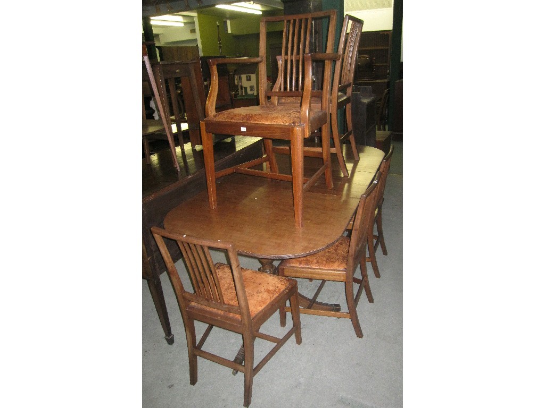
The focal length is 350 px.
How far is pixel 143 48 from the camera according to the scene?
2.30m

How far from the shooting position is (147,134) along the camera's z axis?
2285mm

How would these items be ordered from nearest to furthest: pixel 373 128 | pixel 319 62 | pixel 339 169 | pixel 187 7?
pixel 339 169 → pixel 319 62 → pixel 373 128 → pixel 187 7

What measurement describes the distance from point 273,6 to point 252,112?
959 cm

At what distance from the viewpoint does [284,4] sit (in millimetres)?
3480

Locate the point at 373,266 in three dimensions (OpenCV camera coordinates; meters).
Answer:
(0.66, 0.41, 2.30)

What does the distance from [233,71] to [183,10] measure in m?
2.32

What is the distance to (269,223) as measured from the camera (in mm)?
1778

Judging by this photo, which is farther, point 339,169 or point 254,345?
point 339,169

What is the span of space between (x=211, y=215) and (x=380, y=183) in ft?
3.13

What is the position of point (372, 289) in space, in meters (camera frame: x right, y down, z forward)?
(0.64, 0.55, 2.24)

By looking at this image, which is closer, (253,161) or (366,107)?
(253,161)

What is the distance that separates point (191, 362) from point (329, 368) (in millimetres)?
643

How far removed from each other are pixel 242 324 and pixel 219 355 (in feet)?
1.83

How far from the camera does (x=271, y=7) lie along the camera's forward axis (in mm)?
10195

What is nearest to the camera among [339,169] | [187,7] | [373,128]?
[339,169]

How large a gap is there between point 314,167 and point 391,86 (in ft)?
13.9

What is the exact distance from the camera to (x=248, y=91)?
5.76 metres

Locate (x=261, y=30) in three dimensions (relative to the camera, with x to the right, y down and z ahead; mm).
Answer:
(-71, -1142, 2311)

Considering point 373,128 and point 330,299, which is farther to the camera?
point 373,128

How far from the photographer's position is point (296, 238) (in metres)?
1.61

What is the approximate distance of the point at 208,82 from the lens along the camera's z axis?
4676 mm

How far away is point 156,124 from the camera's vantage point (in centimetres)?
257
